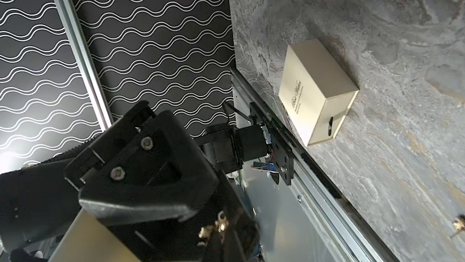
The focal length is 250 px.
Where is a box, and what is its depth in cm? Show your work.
Pixel: (318, 92)
Endpoints: (293, 44), (338, 131)
Apparent span = √((338 - 293)² + (131 - 44)²) = 98 px
Real span ≈ 10.1 cm
Depth = focal length · real span / apparent span = 250 · 10.1 / 98 = 25.8 cm
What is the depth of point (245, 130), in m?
0.508
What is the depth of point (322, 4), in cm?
26.2
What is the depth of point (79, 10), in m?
0.614
